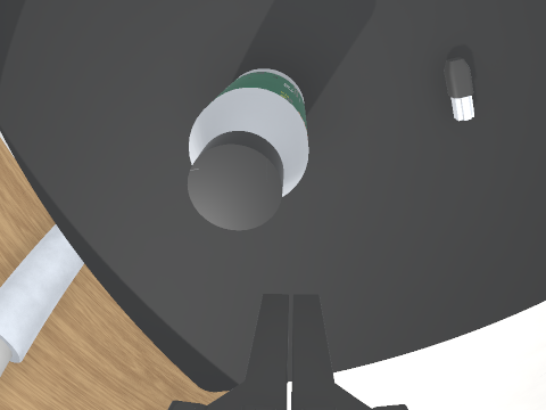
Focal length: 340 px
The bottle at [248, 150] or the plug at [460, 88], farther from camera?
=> the plug
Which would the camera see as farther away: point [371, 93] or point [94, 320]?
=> point [94, 320]
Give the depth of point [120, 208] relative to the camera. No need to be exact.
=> 238 millimeters
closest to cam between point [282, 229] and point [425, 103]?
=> point [425, 103]
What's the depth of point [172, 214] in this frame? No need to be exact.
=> 237 millimeters
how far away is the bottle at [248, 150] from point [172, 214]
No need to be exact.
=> 155 millimeters
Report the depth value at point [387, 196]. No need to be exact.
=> 219 millimeters
